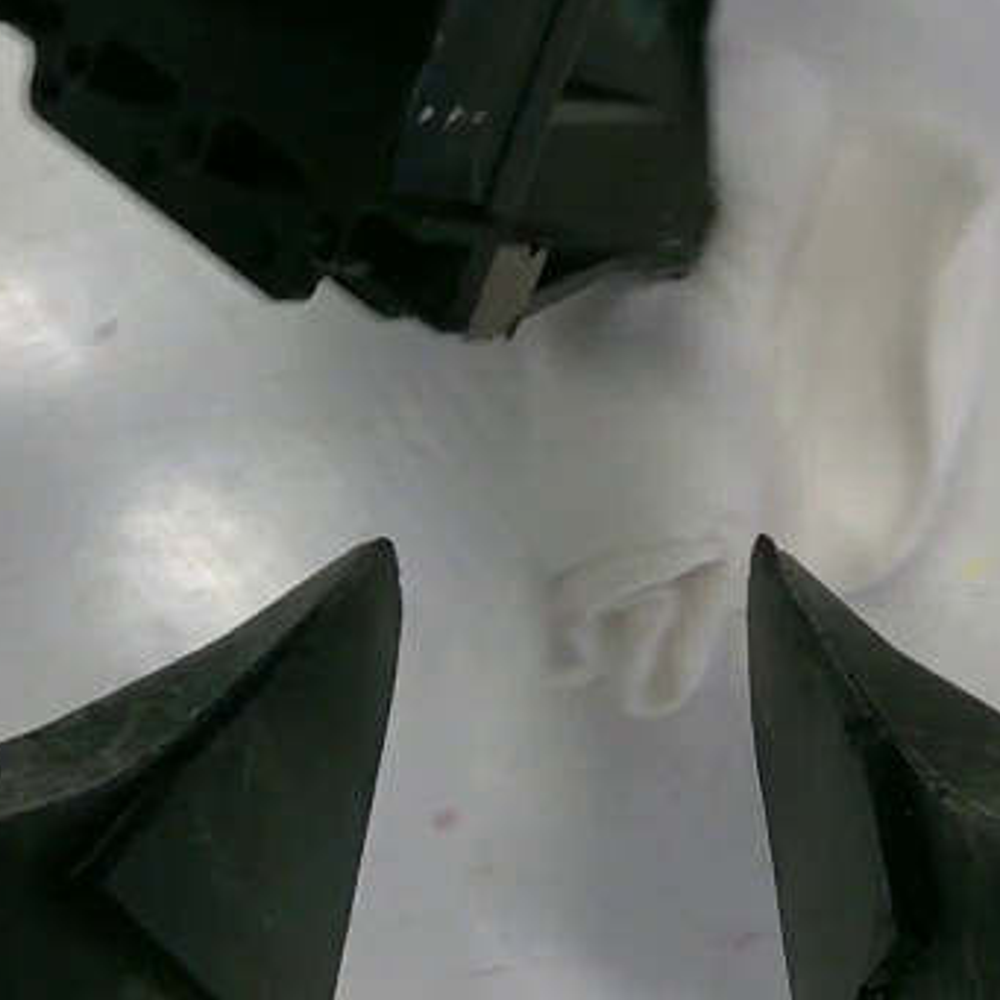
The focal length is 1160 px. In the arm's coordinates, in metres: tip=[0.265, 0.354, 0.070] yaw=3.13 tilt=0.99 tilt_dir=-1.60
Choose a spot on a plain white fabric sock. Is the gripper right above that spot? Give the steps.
Plain white fabric sock: pixel (784, 388)
Going straight down, the gripper lands at: (574, 573)
Error right in the image ≈ 0.038 m
Error up in the image ≈ 0.032 m
Image right, in the arm's axes = (cos(yaw), sin(yaw)) = (cos(3.13), sin(3.13)) = (-1.000, 0.012)
Image up, in the arm's axes = (-sin(yaw), cos(yaw)) = (-0.012, -1.000)
Move = error right × image right + error up × image up = 0.038 × (-1.000, 0.012) + 0.032 × (-0.012, -1.000) = (-0.038, -0.032) m
New position = tip + move = (0.265, 0.354) + (-0.038, -0.032) = (0.227, 0.322) m
Distance to move = √((-0.038)² + (-0.032)²) = 0.050 m
Lined up (within 0.02 m)? 0.050 ≥ 0.02, so no
